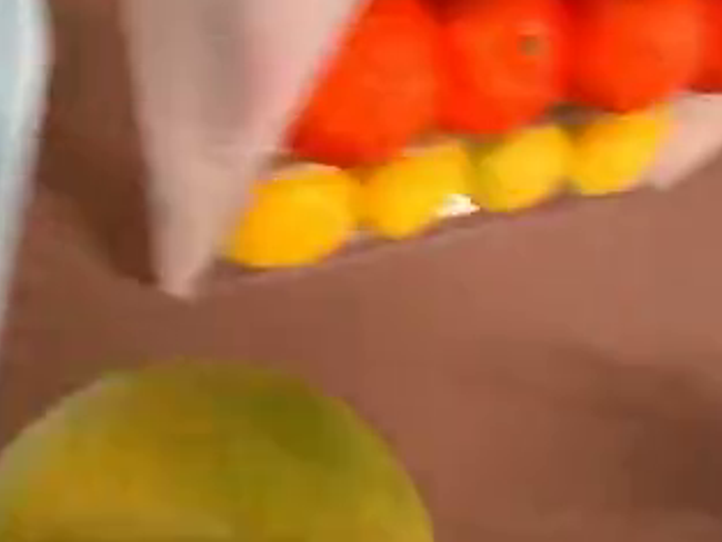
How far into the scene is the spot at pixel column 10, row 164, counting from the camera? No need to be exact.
approx. 25 centimeters
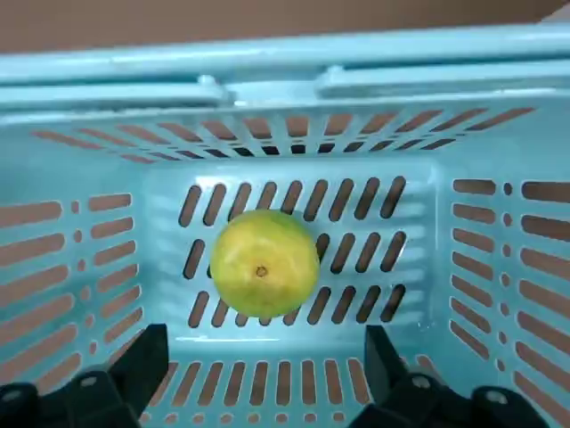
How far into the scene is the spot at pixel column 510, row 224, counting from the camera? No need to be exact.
approx. 21 centimeters
